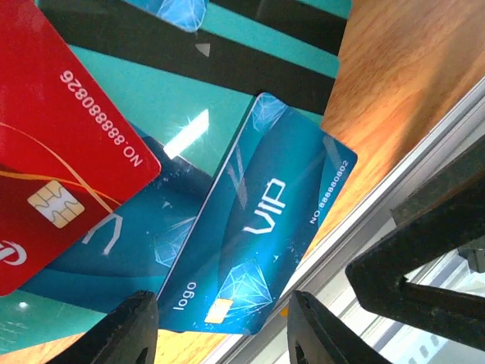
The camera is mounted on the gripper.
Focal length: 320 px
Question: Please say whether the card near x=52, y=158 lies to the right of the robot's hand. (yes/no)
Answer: no

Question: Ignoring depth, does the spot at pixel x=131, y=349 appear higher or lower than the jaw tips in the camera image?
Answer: lower

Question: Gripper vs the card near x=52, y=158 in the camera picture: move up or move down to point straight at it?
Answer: up

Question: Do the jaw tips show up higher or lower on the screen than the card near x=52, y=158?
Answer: lower

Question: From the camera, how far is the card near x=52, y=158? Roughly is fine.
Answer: 8 cm

